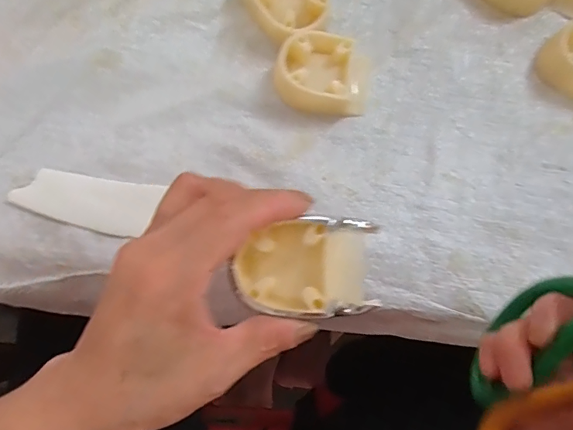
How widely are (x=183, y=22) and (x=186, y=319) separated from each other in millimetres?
222

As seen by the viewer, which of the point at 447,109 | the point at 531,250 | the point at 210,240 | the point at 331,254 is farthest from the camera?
the point at 447,109

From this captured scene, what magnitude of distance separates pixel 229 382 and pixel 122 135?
17.9cm

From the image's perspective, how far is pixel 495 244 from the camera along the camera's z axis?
0.874 feet

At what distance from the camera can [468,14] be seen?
0.309 metres

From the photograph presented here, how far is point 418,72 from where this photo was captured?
298 millimetres

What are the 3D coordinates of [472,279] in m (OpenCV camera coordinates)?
(0.110, 0.038, 0.261)

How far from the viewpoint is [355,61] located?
29.8 centimetres

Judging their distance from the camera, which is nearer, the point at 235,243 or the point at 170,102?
the point at 235,243

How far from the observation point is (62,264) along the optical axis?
27.6 centimetres

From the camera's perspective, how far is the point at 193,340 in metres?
0.179

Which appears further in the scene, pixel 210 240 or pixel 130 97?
pixel 130 97

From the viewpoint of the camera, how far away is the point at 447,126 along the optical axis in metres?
0.288

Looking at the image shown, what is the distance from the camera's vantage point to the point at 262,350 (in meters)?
0.194

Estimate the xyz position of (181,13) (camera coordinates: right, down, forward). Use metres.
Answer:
(-0.073, -0.141, 0.307)

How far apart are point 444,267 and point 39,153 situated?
0.868ft

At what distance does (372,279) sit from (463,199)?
7.6 cm

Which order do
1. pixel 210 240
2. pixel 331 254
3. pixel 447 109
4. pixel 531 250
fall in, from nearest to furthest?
pixel 210 240
pixel 331 254
pixel 531 250
pixel 447 109

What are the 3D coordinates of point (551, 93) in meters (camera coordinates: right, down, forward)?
(0.176, -0.080, 0.292)

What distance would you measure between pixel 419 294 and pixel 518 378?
0.249ft

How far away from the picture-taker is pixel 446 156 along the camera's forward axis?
0.282 metres

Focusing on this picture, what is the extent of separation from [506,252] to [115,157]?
25.1cm

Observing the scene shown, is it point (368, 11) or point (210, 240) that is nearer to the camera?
point (210, 240)
